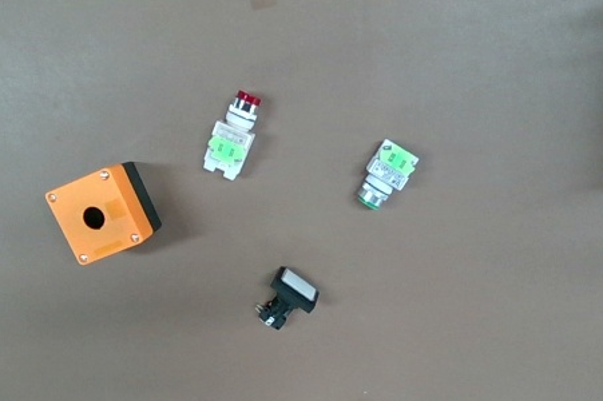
- Is the breadth of the orange box smaller than 5.4 centimetres? Yes or no?
- no
